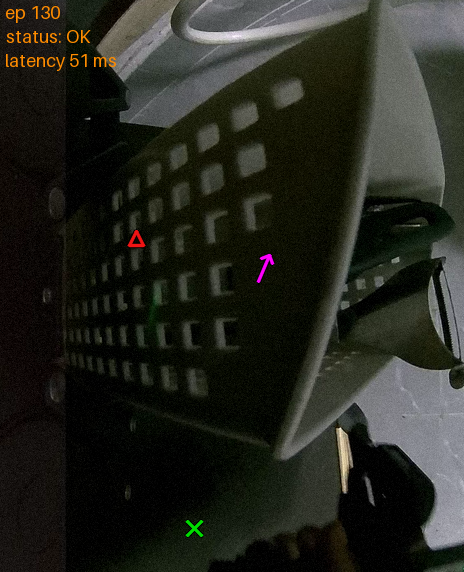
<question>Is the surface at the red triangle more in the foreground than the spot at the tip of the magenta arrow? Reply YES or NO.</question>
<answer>NO.</answer>
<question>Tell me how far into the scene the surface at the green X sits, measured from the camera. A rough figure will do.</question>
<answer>21 cm.</answer>
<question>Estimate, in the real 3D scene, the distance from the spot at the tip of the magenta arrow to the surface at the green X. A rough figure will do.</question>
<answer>27 cm.</answer>
